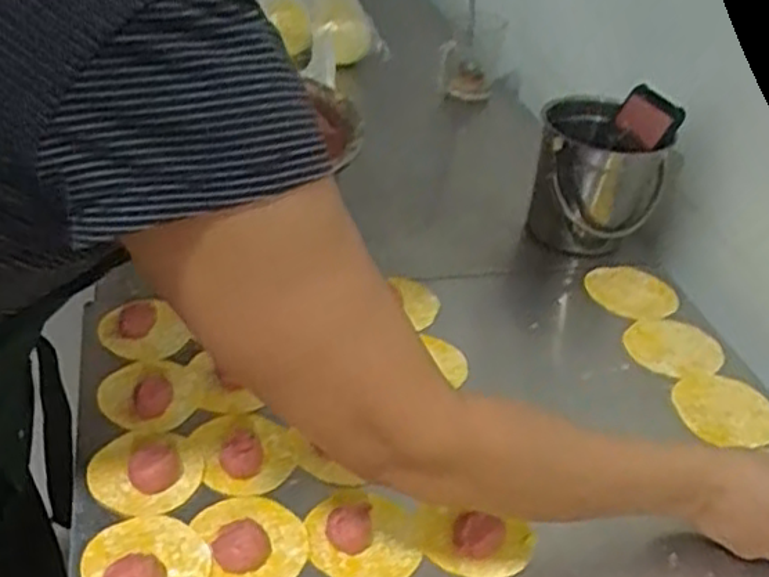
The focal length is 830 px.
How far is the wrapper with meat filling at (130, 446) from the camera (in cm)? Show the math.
Opposite edges: (85, 474), (203, 474)
Actual size ≈ 9.1 cm
Size in pixels = 203 - 85 = 118 px
Distance = focal length * actual size / size in pixels = 830 * 9.1 / 118 = 64.0 cm
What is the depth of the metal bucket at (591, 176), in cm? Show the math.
Opposite edges: (610, 99), (586, 256)
Actual size ≈ 17.1 cm
Size in pixels = sqrt((610 - 586)^2 + (256 - 99)^2) = 159 px
Distance = focal length * actual size / size in pixels = 830 * 17.1 / 159 = 89.3 cm
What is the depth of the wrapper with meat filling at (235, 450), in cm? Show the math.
Opposite edges: (191, 448), (291, 448)
Actual size ≈ 7.8 cm
Size in pixels = 291 - 191 = 100 px
Distance = focal length * actual size / size in pixels = 830 * 7.8 / 100 = 64.7 cm
